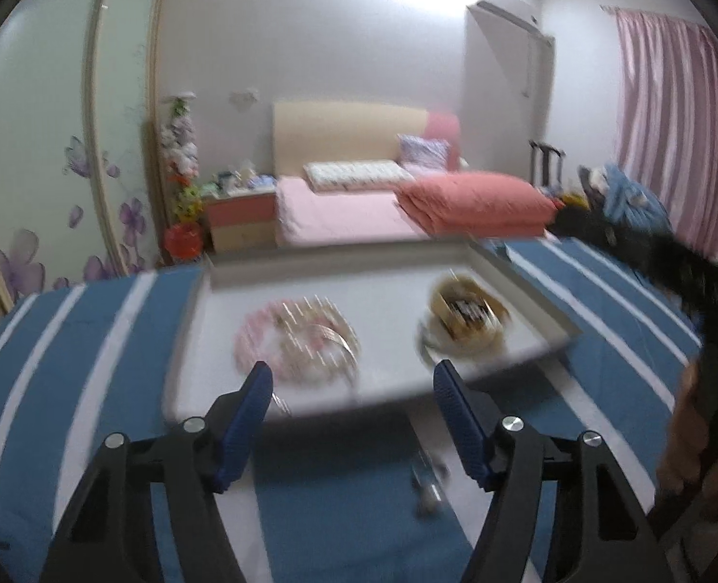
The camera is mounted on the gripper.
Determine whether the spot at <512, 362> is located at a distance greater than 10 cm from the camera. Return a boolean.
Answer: True
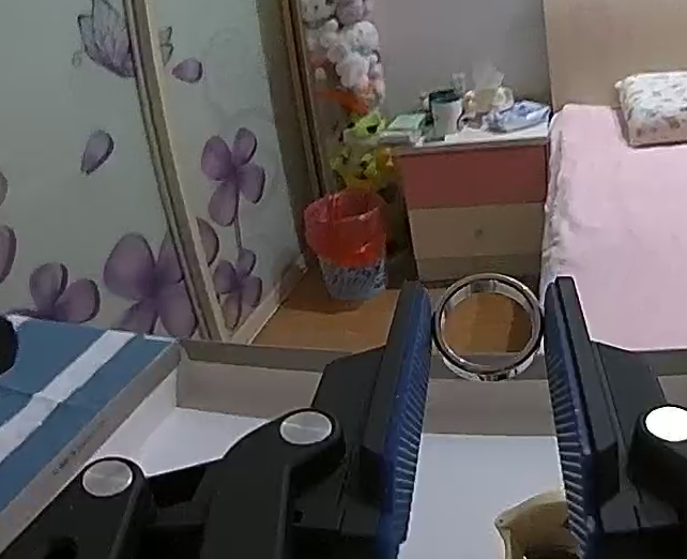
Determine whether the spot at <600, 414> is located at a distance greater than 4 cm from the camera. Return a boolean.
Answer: True
